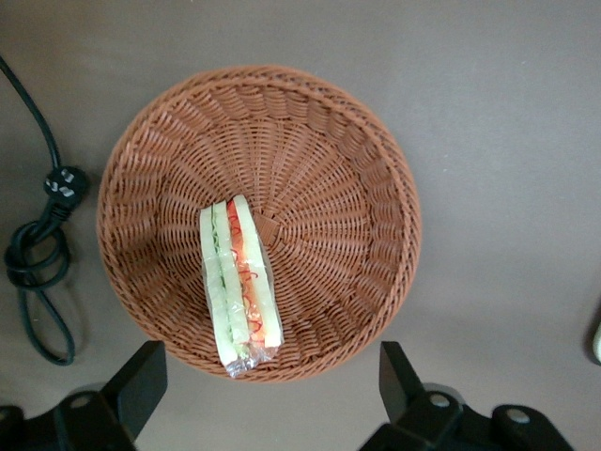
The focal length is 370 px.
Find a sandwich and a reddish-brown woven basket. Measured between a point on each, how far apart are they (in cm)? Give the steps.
Sandwich: at (239, 283), depth: about 29.6 cm
Reddish-brown woven basket: at (348, 187), depth: about 35.6 cm
Gap in the image plane: about 12.8 cm
Depth gap = 35.6 - 29.6 = 6.0 cm
Straight-line distance = sqrt(gap in the image plane^2 + depth gap^2) = sqrt(12.8^2 + 6.0^2) = 14.1 cm
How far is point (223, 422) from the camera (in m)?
0.434
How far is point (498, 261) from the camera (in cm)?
38.6
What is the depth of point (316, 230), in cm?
36.4
